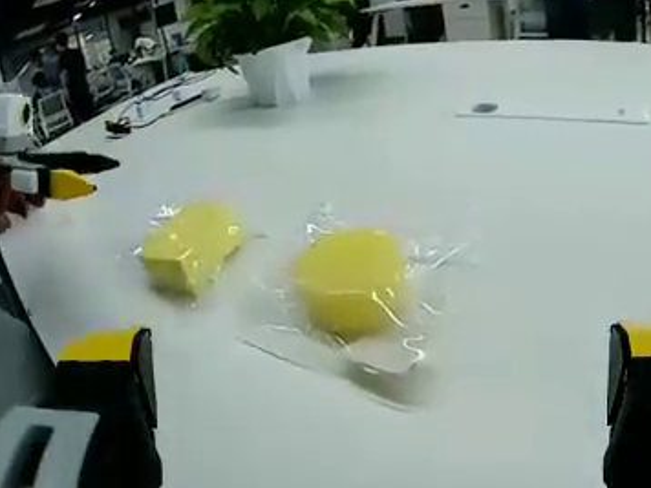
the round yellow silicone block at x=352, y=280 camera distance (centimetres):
25.4
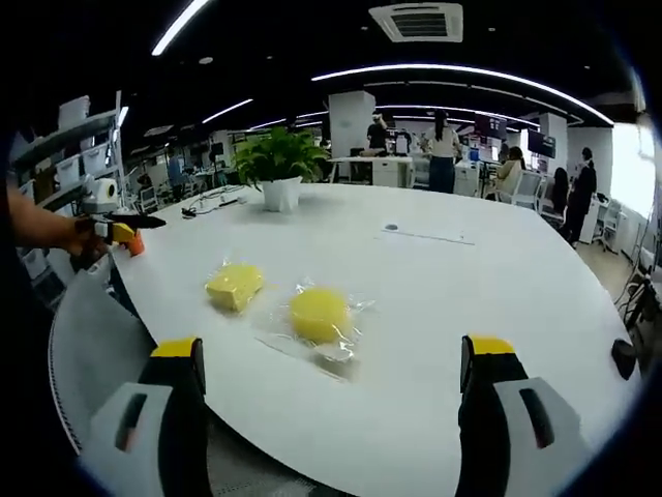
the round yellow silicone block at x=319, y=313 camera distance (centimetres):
28.0
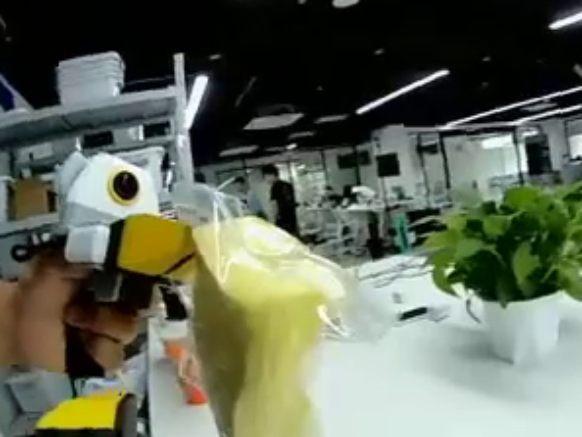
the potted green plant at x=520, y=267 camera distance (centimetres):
52.2
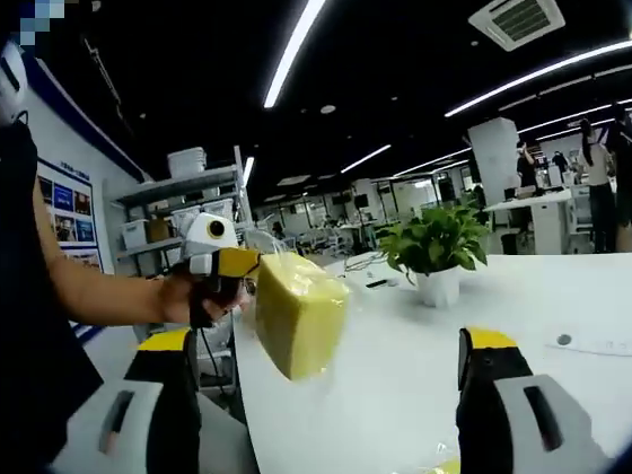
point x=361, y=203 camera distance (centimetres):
560.1
